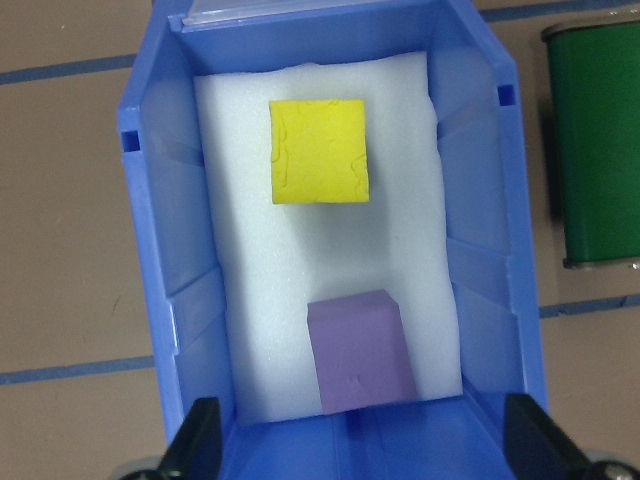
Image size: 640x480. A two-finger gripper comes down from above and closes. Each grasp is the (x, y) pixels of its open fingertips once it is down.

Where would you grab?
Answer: [[299, 356], [415, 334]]

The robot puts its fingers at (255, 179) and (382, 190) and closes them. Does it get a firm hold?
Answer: Yes

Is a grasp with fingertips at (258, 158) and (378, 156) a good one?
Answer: Yes

